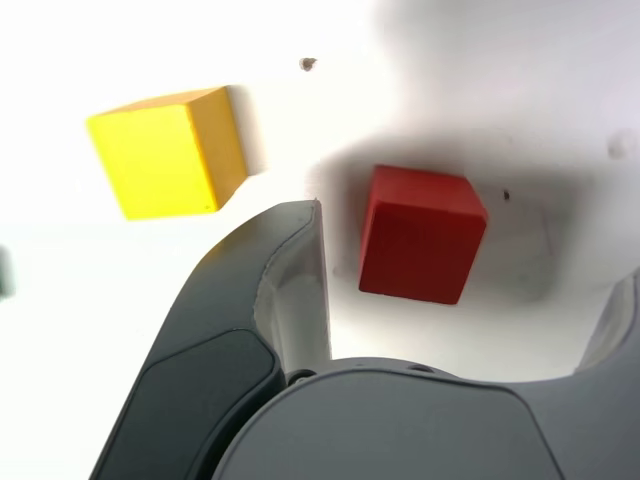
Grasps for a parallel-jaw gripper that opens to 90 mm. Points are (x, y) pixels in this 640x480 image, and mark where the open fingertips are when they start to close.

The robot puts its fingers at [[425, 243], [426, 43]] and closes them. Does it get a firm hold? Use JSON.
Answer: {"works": false, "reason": "finger_hits_object"}

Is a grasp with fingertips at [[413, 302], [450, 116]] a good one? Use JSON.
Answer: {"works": true}

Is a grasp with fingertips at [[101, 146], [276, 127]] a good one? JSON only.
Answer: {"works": true}

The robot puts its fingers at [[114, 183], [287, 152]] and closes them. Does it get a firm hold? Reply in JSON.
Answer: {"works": true}

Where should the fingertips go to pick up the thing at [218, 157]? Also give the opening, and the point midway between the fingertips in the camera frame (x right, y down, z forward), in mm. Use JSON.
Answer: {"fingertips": [[125, 57], [241, 217]], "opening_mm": 77, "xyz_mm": [-54, -41, 164]}

